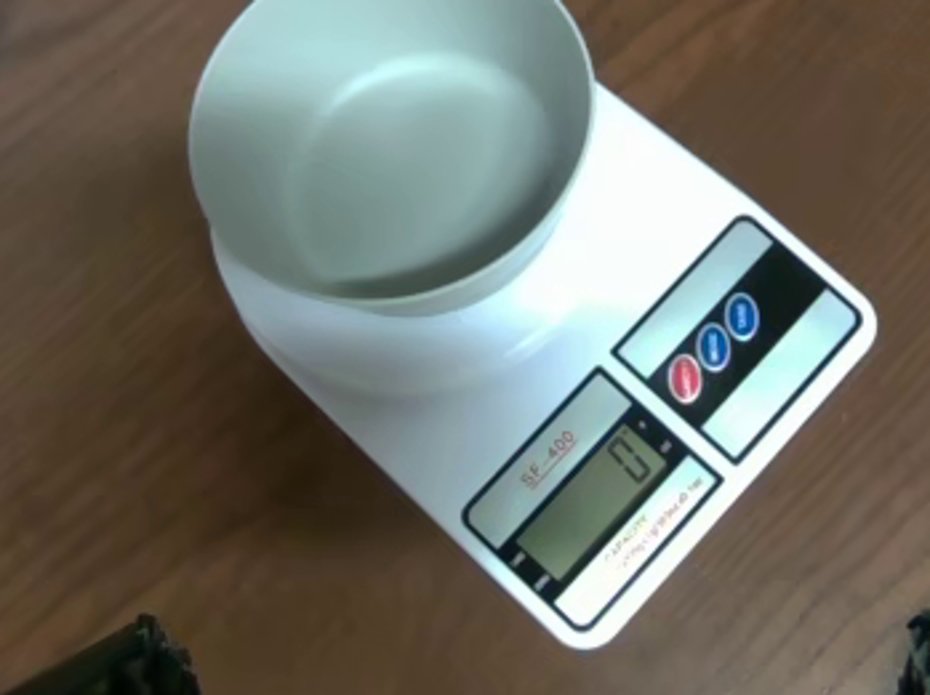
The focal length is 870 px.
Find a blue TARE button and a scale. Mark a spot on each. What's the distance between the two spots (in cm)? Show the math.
Blue TARE button: pixel (742, 307), depth ≈ 29.1 cm
Scale: pixel (576, 408), depth ≈ 28.6 cm
Gap across the image ≈ 6.5 cm
Depth gap = 29.1 - 28.6 = 0.5 cm
Total distance = √(gap across the image² + depth gap²) = √(6.5² + 0.5²) = 6.5 cm
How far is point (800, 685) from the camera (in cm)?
27.6
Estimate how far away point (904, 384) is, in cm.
29.8
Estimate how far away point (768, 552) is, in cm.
28.8
